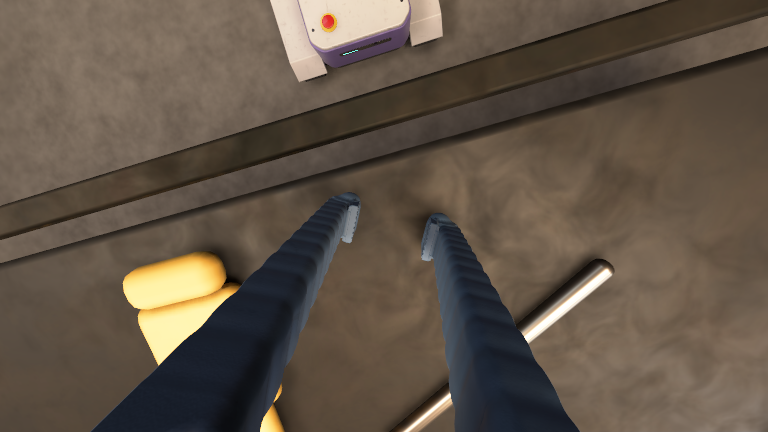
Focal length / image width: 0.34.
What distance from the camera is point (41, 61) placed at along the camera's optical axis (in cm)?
108.0

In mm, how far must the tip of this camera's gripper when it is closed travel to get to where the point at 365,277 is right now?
73

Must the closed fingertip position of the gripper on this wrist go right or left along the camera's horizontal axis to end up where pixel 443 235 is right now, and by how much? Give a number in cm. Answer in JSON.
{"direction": "right", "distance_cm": 4.4}

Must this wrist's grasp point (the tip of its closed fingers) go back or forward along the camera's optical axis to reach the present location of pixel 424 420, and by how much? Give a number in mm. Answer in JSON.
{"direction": "forward", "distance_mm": 37}

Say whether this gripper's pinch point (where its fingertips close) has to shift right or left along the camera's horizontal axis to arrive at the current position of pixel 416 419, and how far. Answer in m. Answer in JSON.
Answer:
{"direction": "right", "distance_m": 0.032}

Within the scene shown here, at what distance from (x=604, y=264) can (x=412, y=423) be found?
0.937 feet

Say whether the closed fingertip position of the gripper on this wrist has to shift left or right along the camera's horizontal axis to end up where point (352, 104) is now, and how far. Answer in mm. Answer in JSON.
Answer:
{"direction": "left", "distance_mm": 39}

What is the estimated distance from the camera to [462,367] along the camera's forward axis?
0.103m

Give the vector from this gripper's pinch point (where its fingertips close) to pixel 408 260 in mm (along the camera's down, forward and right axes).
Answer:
(40, 19, 20)

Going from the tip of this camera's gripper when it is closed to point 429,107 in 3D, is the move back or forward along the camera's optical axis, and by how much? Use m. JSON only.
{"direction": "back", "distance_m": 0.025}

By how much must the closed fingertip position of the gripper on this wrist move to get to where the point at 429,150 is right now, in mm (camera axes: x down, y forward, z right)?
(-79, -6, 40)

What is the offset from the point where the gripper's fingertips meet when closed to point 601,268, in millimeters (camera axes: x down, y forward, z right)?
(44, -10, 218)

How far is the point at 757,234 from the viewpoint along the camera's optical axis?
0.297 metres

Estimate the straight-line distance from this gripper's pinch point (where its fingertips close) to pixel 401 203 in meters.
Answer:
0.027

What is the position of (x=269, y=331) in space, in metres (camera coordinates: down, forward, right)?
(0.033, 0.080, -0.032)

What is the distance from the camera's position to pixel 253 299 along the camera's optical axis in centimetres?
9.2

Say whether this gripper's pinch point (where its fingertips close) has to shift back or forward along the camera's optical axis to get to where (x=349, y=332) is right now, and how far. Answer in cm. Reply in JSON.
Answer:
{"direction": "forward", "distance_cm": 4.1}

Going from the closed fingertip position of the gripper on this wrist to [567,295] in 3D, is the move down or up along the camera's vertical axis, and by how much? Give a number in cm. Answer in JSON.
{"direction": "down", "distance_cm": 7.5}
